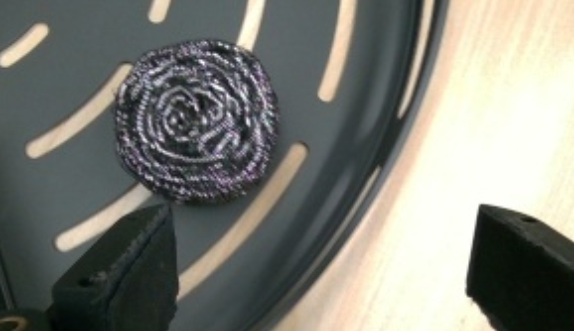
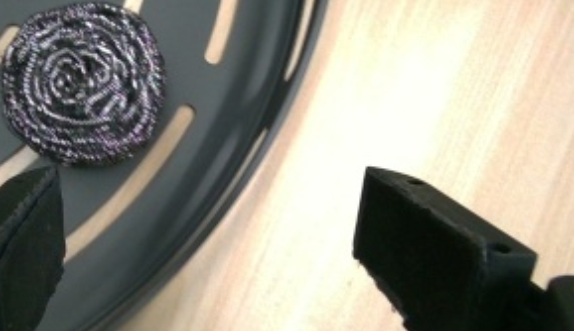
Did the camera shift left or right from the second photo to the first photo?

left

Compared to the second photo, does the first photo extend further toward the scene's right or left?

left

